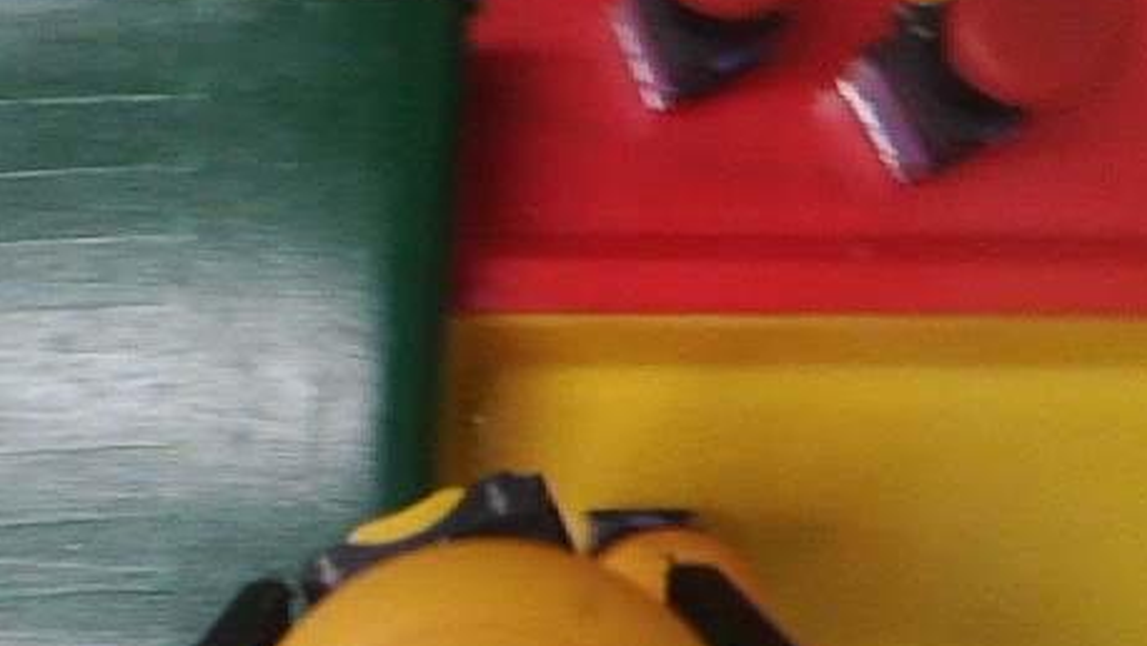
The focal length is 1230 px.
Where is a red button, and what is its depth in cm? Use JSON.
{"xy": [1043, 13], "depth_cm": 25.1}
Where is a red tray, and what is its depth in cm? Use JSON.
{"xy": [742, 201], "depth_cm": 32.6}
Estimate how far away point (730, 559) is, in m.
0.25
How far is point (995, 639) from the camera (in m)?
0.32
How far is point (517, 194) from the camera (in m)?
0.33
